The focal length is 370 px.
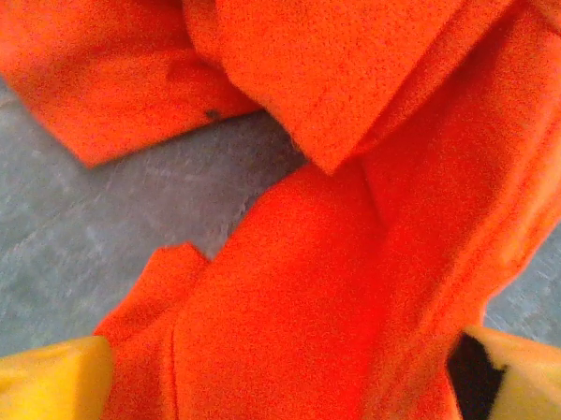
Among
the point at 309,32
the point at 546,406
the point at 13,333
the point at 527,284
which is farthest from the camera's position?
the point at 527,284

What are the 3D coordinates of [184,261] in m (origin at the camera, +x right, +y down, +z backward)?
(-0.036, 0.019, -0.136)

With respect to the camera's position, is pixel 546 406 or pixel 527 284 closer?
pixel 546 406

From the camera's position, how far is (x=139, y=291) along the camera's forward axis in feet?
0.419

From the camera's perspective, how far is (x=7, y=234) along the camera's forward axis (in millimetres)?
125

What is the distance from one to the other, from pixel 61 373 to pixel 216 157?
103 mm

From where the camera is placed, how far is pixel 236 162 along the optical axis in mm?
160

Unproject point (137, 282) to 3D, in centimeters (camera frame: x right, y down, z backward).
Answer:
(-5.1, 2.6, -13.0)

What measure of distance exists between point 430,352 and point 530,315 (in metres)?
0.111

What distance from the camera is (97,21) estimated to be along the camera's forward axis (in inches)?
5.49

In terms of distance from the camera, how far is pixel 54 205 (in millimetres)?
133

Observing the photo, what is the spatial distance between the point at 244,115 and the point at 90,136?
0.066 meters

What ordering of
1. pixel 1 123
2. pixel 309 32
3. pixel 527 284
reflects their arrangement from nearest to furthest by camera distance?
1. pixel 309 32
2. pixel 1 123
3. pixel 527 284

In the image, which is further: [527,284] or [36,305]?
[527,284]

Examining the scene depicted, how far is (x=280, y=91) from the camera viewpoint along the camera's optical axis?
0.102 meters

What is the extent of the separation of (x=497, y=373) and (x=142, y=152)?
0.138m

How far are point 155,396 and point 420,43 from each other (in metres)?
0.107

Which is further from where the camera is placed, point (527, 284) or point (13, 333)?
point (527, 284)

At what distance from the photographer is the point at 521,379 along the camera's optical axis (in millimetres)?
67

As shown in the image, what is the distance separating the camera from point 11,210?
12.8 centimetres

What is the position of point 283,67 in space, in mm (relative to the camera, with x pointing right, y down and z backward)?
(1, -39, -100)

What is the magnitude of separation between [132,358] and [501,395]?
9.1cm

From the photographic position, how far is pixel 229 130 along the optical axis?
16.5 centimetres
